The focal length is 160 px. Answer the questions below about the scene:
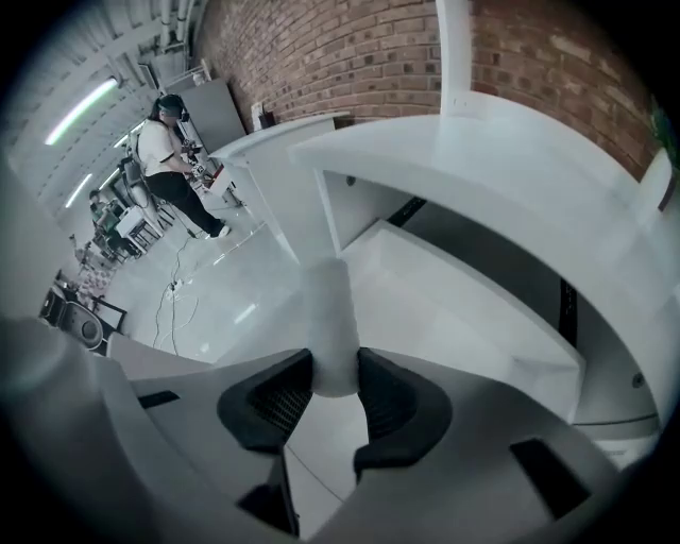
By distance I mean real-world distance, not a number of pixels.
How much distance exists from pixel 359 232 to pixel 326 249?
0.888m

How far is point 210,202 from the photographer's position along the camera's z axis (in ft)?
6.960

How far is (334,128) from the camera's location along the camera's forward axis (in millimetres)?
619

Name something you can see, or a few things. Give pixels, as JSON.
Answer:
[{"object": "white table", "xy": [511, 159]}, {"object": "white desk drawer", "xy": [463, 302]}]

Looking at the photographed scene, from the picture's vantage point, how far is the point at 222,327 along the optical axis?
806mm

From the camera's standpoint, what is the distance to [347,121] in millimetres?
659

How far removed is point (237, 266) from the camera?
1093 millimetres

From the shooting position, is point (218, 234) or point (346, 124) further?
point (218, 234)

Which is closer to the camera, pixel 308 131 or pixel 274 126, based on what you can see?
pixel 308 131

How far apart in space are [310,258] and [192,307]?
0.959 meters

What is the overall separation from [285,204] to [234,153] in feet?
1.049

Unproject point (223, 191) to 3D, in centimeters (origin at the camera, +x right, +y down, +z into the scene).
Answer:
(-92.7, -61.7, 107.0)

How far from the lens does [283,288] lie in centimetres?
92.0

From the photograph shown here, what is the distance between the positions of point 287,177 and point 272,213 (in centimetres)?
17.4

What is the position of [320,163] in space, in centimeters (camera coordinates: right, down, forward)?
(-1.2, -7.5, 10.2)

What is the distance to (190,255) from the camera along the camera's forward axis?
4.322 ft

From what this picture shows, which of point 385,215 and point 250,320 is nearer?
point 385,215

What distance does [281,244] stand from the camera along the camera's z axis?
3.665ft
